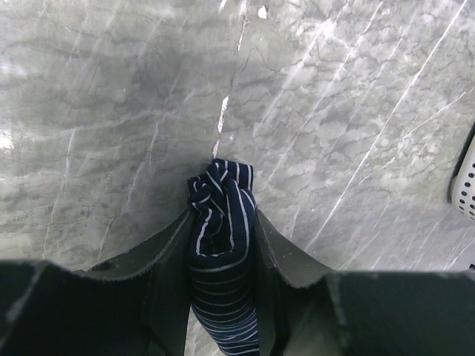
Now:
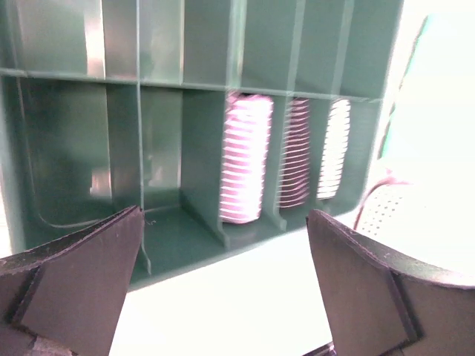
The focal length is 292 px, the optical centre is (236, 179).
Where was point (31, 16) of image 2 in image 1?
out of view
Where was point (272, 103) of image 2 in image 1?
out of view
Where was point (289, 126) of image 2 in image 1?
out of view
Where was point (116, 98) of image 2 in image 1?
out of view
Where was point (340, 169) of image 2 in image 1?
out of view
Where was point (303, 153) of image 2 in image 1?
out of view
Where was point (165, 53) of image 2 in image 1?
out of view
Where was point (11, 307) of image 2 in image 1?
on the gripper
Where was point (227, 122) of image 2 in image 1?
out of view
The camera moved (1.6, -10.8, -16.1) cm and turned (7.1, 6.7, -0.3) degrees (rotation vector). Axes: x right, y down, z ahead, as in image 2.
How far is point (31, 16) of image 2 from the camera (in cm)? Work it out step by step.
In image 1: out of view, so can't triangulate
Estimated depth ≈ 16.9 cm
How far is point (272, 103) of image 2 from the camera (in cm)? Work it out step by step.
In image 1: out of view, so can't triangulate
Estimated depth ≈ 23.1 cm
